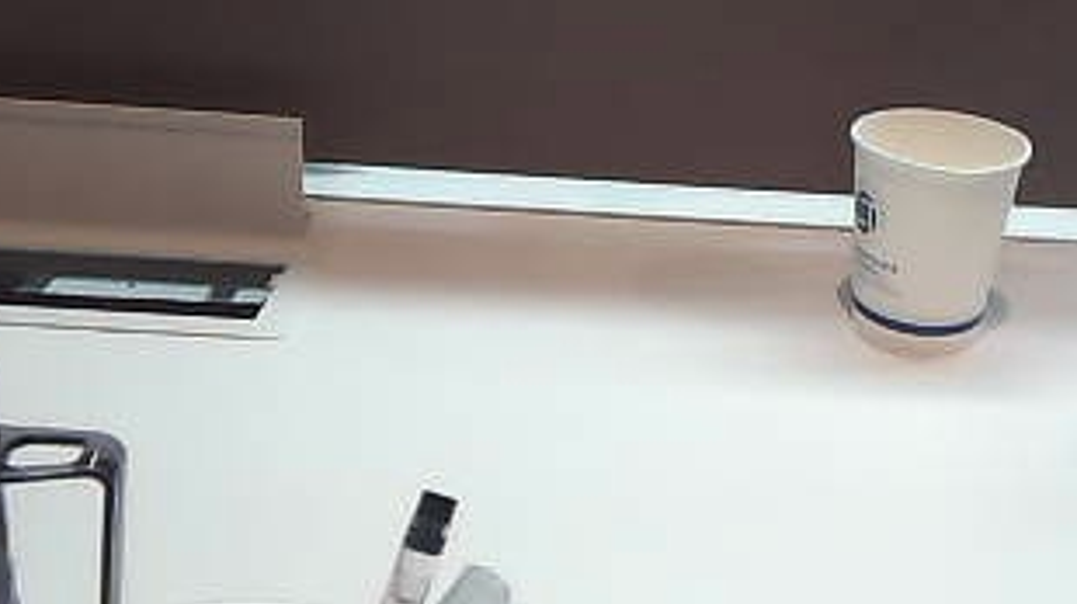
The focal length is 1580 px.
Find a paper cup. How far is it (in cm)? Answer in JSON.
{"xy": [936, 168], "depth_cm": 60.6}
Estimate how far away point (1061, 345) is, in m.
0.67
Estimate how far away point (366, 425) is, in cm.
56.7
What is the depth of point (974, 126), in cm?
65.7
